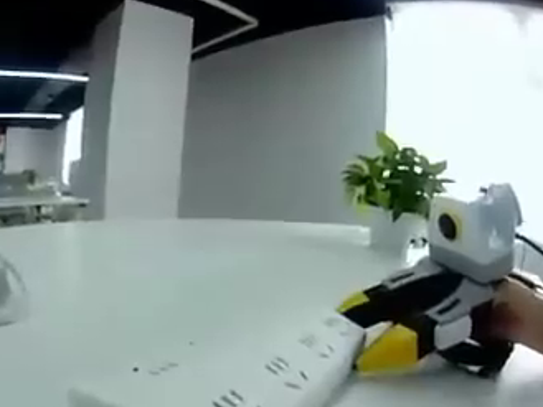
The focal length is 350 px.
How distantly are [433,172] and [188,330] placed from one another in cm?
86.3

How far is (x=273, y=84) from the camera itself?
3043 mm

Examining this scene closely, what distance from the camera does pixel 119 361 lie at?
16.8 centimetres

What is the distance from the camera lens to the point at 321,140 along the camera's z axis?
2738mm

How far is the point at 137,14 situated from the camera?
2.559m

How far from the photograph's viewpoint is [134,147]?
2.693m

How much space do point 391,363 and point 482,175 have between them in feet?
7.263

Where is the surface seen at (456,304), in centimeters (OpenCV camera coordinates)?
(14.1, 6.3, 22.6)

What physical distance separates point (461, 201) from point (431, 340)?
0.358ft

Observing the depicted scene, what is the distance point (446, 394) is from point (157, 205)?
115.32 inches

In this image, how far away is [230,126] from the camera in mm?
3323

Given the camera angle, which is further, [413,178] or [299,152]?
[299,152]

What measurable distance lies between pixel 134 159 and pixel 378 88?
199.1 centimetres

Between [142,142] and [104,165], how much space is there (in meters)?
0.377

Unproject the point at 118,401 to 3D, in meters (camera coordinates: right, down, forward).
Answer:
(-0.051, 0.066, 0.095)

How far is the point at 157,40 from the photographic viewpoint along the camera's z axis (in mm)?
2725

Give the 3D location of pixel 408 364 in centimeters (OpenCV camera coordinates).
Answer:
(9.6, 9.9, 20.2)

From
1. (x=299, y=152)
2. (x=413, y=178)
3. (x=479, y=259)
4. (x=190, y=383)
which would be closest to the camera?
(x=190, y=383)

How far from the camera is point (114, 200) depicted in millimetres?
2607

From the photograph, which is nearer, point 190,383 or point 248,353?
point 190,383

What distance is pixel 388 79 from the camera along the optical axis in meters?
2.386

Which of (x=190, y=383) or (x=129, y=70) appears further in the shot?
(x=129, y=70)

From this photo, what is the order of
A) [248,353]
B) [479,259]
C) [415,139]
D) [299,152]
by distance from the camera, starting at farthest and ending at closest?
[299,152], [415,139], [479,259], [248,353]
